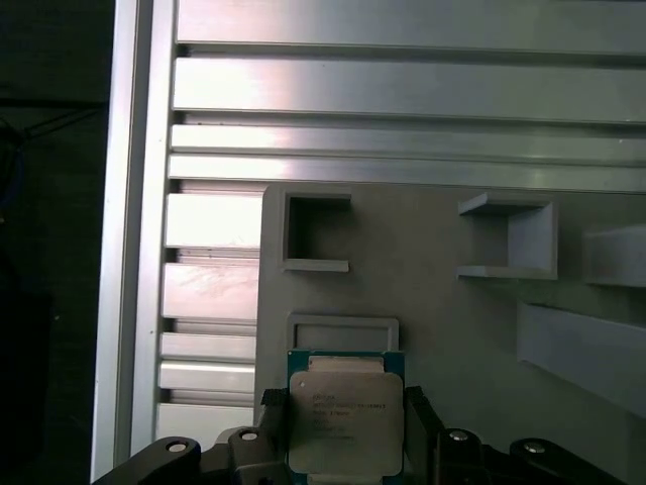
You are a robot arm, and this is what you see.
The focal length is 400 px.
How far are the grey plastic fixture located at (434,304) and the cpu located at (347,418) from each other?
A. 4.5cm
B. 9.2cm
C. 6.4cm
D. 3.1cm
B.
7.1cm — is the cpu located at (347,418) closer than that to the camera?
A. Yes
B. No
B.
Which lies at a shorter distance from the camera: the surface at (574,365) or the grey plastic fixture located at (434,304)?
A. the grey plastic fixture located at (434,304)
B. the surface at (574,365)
B.
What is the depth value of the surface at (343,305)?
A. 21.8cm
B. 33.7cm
A.
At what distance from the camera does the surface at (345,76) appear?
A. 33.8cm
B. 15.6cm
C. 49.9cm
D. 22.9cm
D.
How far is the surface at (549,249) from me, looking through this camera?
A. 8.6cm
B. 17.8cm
B.
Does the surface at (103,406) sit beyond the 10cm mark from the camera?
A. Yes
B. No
A.
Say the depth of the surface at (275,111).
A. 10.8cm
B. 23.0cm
B.
